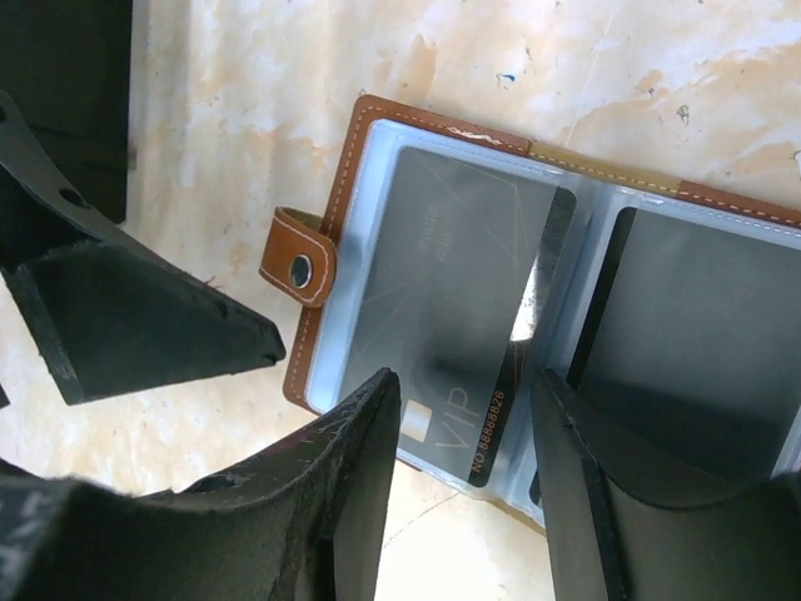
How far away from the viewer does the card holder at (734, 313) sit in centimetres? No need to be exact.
12

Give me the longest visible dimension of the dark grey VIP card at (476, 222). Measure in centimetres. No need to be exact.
9

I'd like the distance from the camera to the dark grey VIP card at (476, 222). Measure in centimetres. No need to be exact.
15

